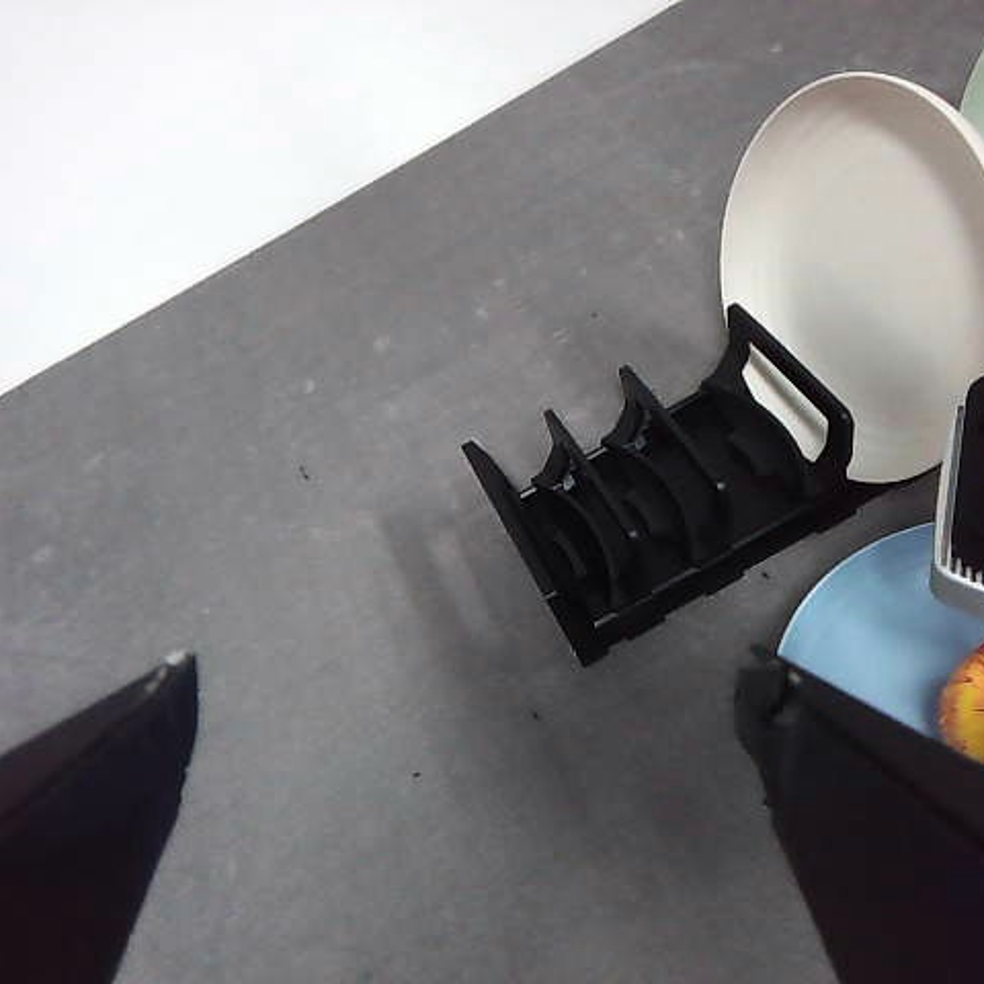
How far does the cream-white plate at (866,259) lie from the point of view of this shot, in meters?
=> 0.481 m
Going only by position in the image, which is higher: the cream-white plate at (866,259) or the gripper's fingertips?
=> The cream-white plate at (866,259)
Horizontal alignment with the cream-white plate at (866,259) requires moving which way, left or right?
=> Right
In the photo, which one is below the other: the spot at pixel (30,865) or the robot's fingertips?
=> The spot at pixel (30,865)
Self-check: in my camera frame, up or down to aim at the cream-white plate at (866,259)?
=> Up
